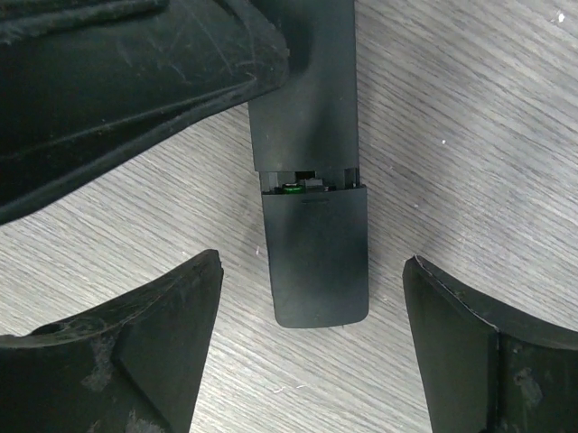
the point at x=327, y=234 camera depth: 14 centimetres
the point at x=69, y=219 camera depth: 18 centimetres
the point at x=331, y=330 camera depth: 17 centimetres
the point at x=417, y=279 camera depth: 13 centimetres
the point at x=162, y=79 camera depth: 8 centimetres
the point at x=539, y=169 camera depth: 14 centimetres
